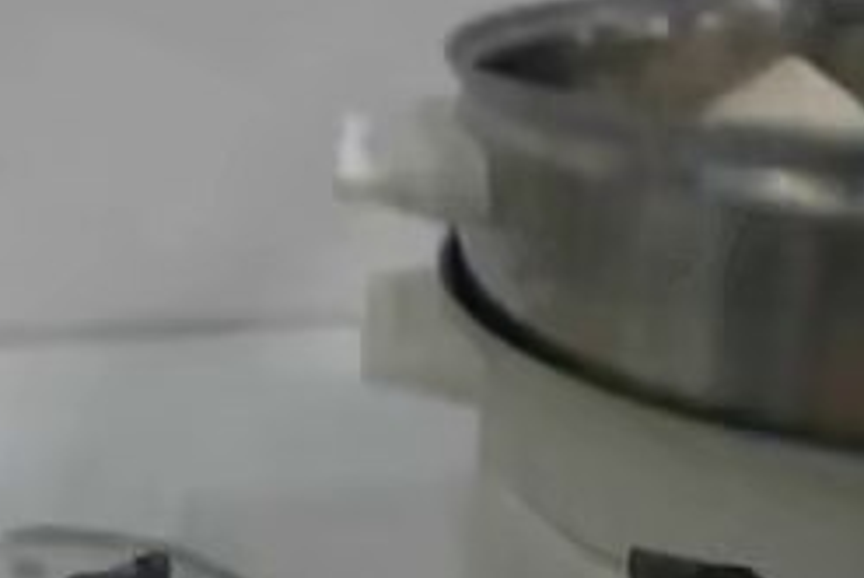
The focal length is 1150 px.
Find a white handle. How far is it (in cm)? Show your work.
Location: (414, 166)
Edge pixels: (337, 161), (480, 161)
Span in pixels = 480 - 337 = 143 px
Physical span: about 4.4 cm
Depth = focal length * physical span / span in pixels = 1150 * 4.4 / 143 = 35.4 cm
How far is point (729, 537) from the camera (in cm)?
28.6
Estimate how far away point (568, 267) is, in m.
0.301
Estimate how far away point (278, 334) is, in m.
0.714
